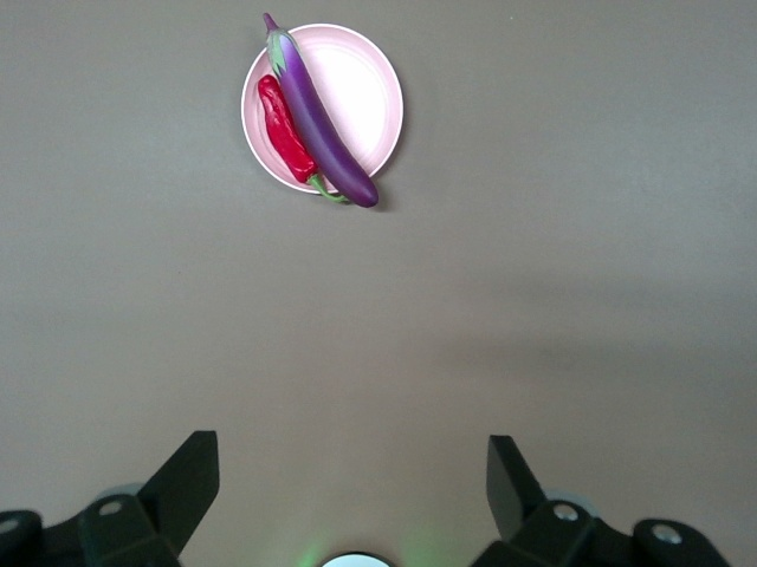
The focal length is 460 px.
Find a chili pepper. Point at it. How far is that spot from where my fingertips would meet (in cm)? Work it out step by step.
Where the fingertips would meet: at (353, 461), depth: about 16.4 cm
Chili pepper: at (279, 126), depth: about 54.9 cm
Ahead = object depth - fingertip depth = 54.9 - 16.4 = 38.5 cm
Right of the fingertips: about -11.3 cm
Down from the fingertips: about -25.7 cm
Straight-line distance = sqrt(ahead^2 + right^2 + down^2) = sqrt(38.5^2 + (-11.3)^2 + (-25.7)^2) = 47.6 cm
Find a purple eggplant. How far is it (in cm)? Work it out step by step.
Position in the image: (322, 141)
Edge pixels: (267, 34), (362, 206)
Size in pixels = sqrt((362 - 267)^2 + (206 - 34)^2) = 196 px
Actual size: about 22.2 cm
Distance from the camera = focal length * actual size / size in pixels = 460 * 22.2 / 196 = 52.1 cm
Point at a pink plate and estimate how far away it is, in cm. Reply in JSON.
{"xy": [353, 76], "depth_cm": 56.2}
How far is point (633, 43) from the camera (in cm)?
54.5
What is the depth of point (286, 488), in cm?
67.2
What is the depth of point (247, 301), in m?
0.62
